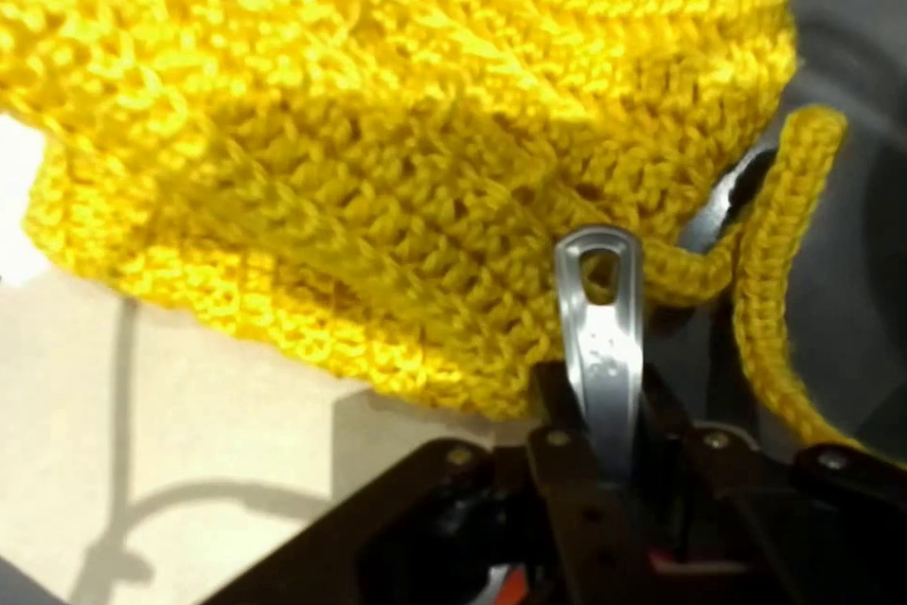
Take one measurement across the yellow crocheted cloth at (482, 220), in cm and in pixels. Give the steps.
Physical span ≈ 21.2 cm
Edges: (26, 220), (806, 220)
Span in the image = 806 - 26 = 780 px
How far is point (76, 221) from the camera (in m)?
0.195
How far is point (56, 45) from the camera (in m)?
0.137
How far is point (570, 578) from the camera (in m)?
0.085
